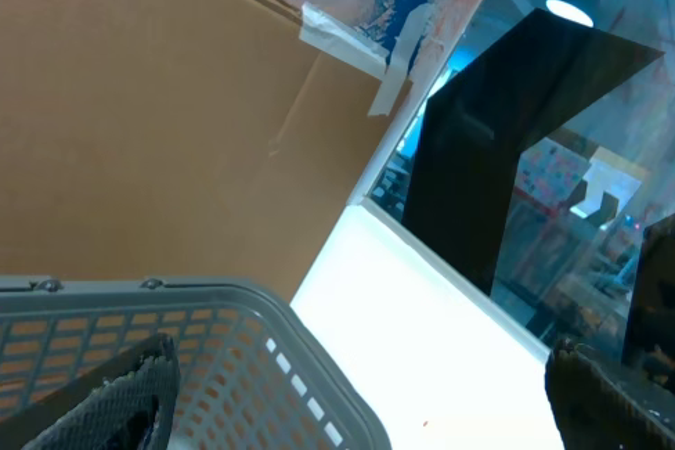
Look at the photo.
Input: How much space is there between your fingertips and the grey basket near (14,334) in millimetres? A rough figure will do.
Output: roughly 443 millimeters
